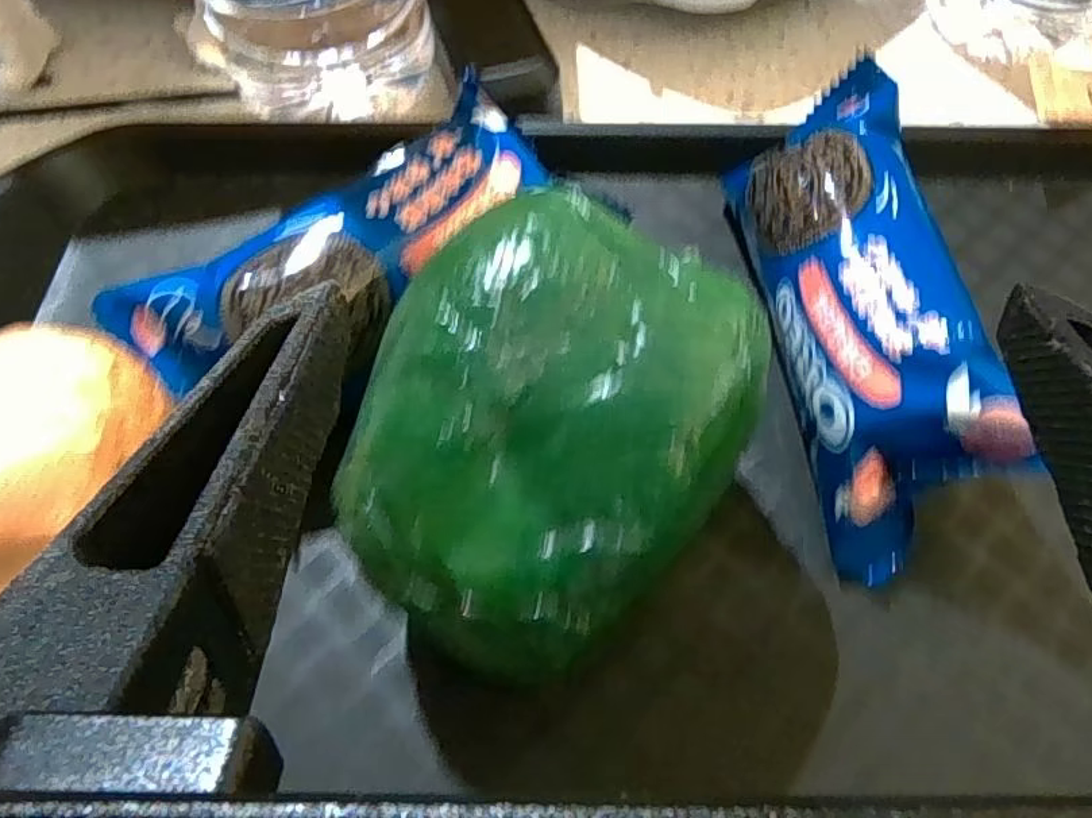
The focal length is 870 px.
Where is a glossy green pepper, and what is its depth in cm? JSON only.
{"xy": [564, 397], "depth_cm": 14.8}
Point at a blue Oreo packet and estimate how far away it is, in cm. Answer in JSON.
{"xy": [901, 381], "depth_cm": 18.1}
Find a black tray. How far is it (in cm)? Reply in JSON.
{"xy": [786, 685], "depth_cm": 18.3}
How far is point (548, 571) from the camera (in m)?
0.144
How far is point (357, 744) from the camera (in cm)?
17.5
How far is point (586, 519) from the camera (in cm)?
14.6
